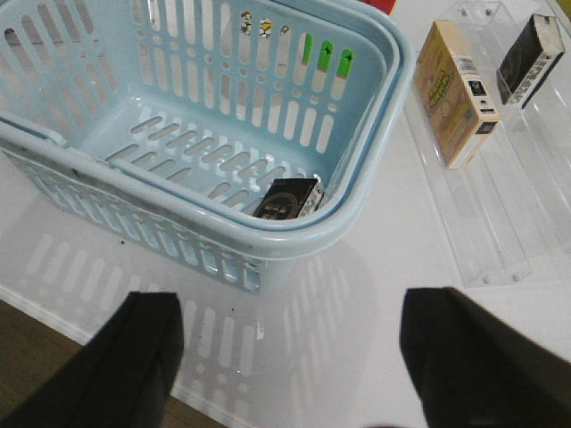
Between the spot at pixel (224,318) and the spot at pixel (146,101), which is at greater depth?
The spot at pixel (146,101)
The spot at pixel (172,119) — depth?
50.0 centimetres
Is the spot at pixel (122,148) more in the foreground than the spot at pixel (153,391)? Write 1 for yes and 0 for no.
0
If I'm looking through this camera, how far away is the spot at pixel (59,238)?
42.1 centimetres
